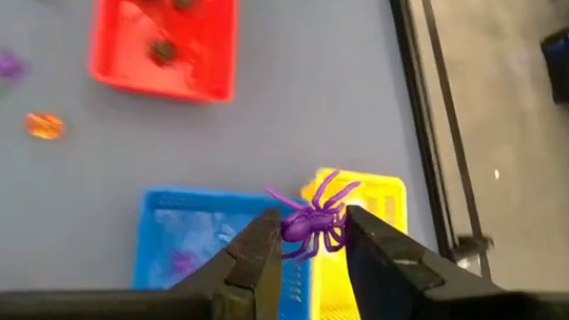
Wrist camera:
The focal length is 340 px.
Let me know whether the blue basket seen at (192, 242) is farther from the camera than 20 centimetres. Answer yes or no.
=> Yes.
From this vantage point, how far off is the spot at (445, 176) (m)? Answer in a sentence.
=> From where the picture was taken, the spot at (445, 176) is about 0.475 metres away.
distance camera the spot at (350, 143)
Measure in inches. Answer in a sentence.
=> The spot at (350, 143) sits 17.0 inches from the camera.
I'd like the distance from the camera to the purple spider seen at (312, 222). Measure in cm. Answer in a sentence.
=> Seen from the camera, the purple spider seen at (312, 222) lies at a depth of 10.0 centimetres.
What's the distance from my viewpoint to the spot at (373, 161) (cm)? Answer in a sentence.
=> The distance between the lens and the spot at (373, 161) is 44.5 centimetres.
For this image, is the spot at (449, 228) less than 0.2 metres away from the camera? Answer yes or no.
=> No.
